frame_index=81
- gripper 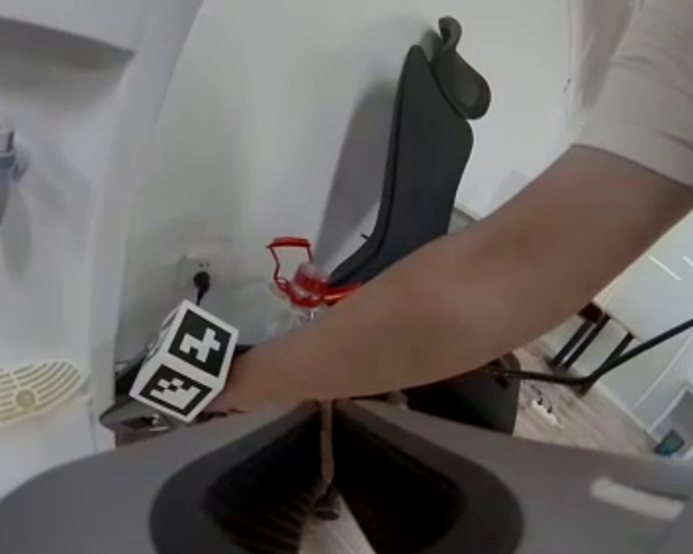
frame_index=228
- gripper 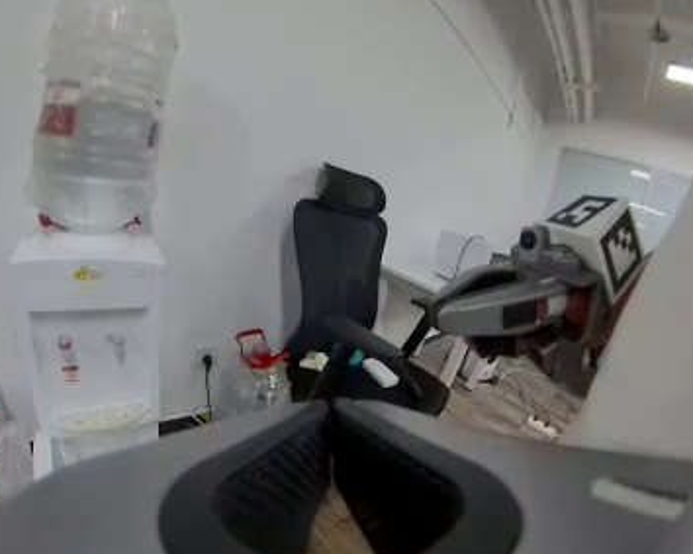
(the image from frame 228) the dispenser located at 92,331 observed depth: 19.0 in.
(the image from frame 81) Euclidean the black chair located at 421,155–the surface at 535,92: 50.9 in.
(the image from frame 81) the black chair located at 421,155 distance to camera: 26.0 in.
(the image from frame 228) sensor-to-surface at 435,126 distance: 57.3 in.
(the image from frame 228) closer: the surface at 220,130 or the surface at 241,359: The surface at 220,130.
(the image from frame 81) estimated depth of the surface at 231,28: 13.7 in.
